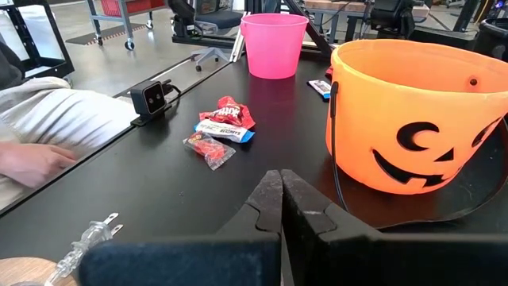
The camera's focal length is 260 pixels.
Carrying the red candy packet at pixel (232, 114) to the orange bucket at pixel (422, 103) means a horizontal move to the right in the frame.
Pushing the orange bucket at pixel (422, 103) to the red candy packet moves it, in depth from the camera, farther
